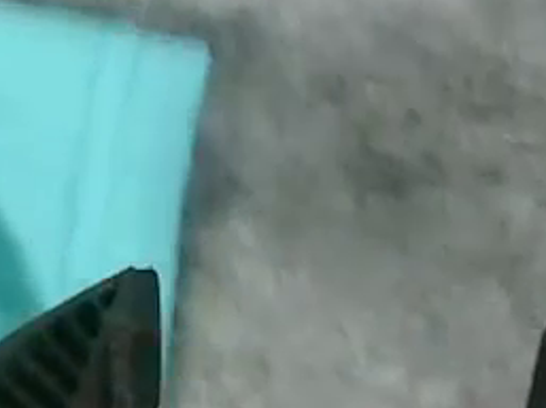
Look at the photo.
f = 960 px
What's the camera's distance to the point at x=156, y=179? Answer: It's roughly 15.6 cm from the lens.
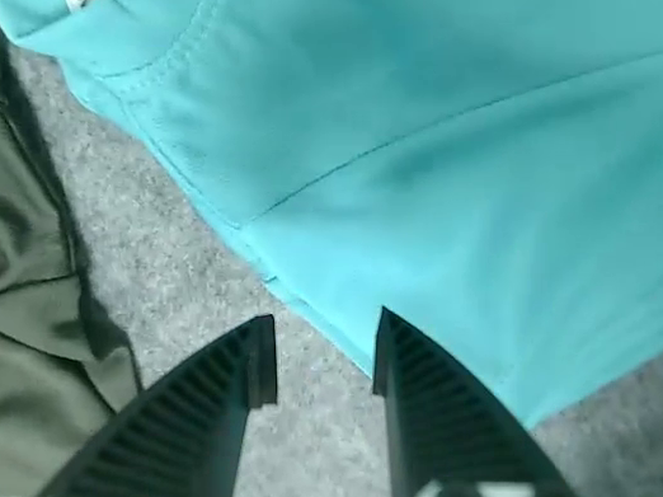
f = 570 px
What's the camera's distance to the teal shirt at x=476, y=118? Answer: It's roughly 16.1 cm from the lens.
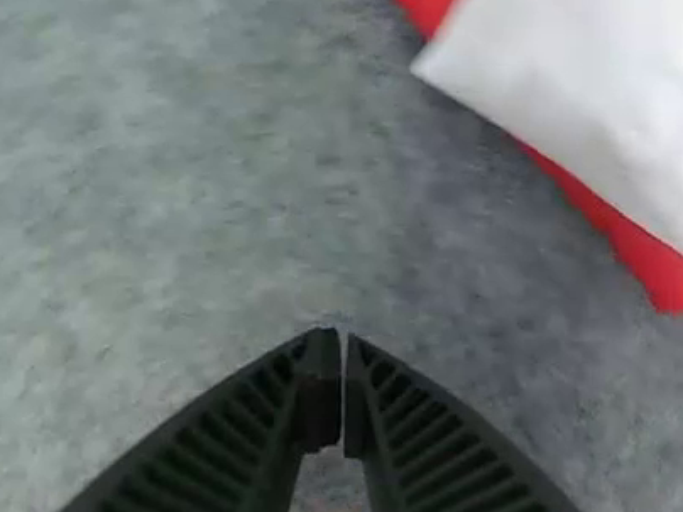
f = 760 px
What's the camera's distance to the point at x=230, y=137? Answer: It's roughly 24.0 cm from the lens.
